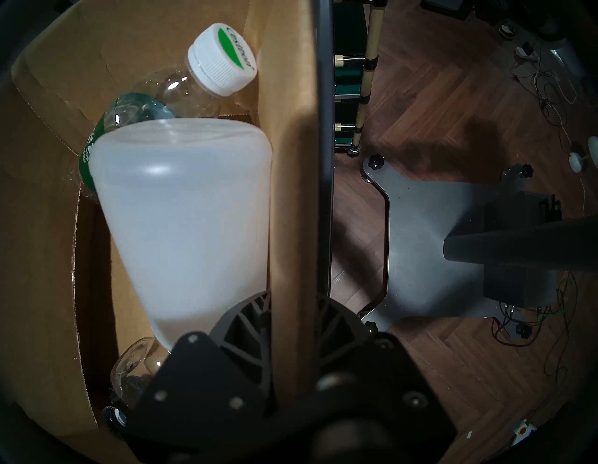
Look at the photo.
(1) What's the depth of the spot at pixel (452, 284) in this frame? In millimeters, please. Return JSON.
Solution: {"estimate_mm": 850}
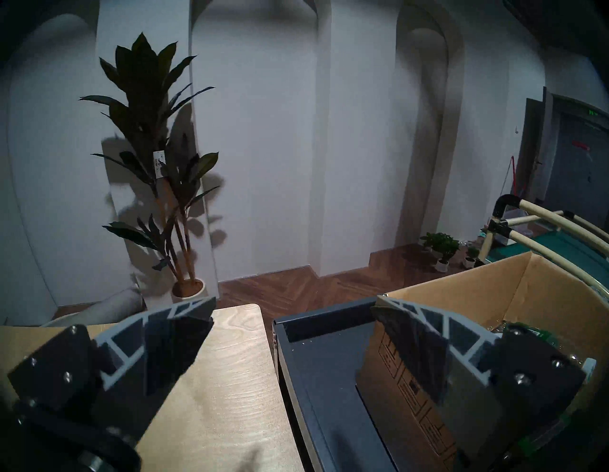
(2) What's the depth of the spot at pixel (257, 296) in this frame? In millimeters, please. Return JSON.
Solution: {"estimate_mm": 1856}
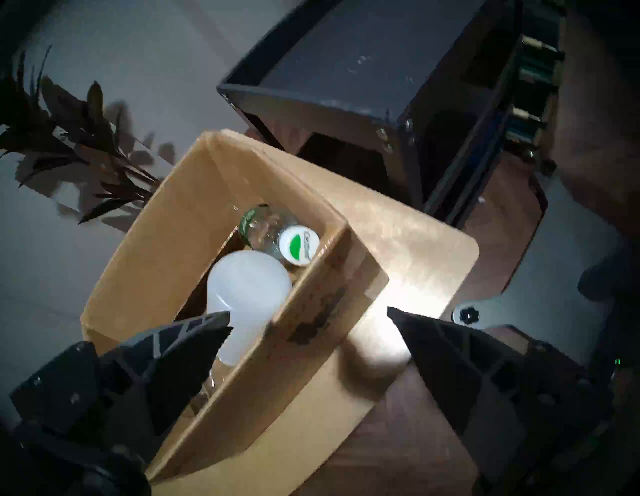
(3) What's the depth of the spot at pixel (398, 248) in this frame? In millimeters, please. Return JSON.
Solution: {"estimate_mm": 304}
